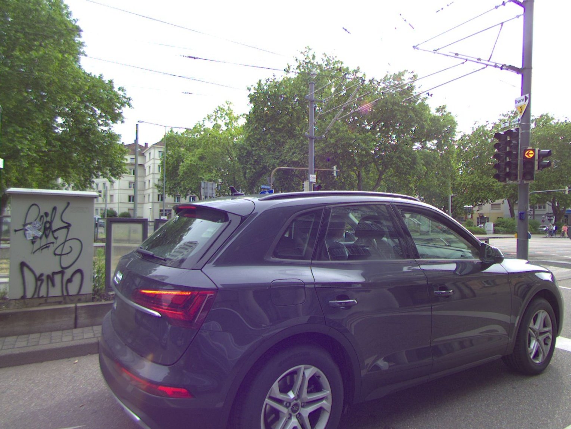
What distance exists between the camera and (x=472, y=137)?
72216mm

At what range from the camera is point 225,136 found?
51.3m

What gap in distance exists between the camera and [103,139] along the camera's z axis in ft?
102

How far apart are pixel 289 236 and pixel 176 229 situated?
115 cm

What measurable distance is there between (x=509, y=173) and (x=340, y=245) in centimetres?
829

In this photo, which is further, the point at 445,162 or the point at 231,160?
the point at 231,160

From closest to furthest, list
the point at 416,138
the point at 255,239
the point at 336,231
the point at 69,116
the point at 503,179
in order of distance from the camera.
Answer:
1. the point at 255,239
2. the point at 336,231
3. the point at 503,179
4. the point at 69,116
5. the point at 416,138

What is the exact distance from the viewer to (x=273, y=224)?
7.59 feet

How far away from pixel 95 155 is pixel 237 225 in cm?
3268

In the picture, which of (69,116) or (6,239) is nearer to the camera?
(6,239)

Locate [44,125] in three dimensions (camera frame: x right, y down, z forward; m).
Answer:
(-18.77, -6.68, 28.27)

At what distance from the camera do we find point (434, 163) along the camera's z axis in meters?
46.6

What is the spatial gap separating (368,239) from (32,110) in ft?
93.3

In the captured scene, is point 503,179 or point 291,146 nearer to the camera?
point 503,179

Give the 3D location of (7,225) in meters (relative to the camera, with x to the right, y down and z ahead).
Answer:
(-2.96, 0.12, 3.86)

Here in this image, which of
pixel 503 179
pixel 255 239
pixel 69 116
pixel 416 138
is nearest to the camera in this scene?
pixel 255 239

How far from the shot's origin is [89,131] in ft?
100

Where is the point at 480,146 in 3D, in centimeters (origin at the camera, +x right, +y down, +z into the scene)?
(3890, -1306, 7427)

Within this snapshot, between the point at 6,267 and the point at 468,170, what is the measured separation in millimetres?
82775

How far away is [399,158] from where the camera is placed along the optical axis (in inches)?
1447

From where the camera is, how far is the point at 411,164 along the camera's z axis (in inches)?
1517

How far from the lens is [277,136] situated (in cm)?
5468

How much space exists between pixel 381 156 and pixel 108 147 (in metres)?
26.3
